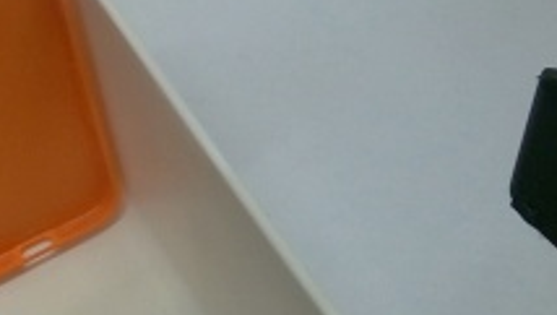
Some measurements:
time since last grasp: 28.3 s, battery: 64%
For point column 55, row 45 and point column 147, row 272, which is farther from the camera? point column 147, row 272
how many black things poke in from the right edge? just one
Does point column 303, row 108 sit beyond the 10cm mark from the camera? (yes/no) yes
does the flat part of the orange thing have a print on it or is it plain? it looks plain, with no print on it.
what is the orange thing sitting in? it's sitting inside a white, box-like container.
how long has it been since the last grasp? it's been 28.3 s since the last grasp.
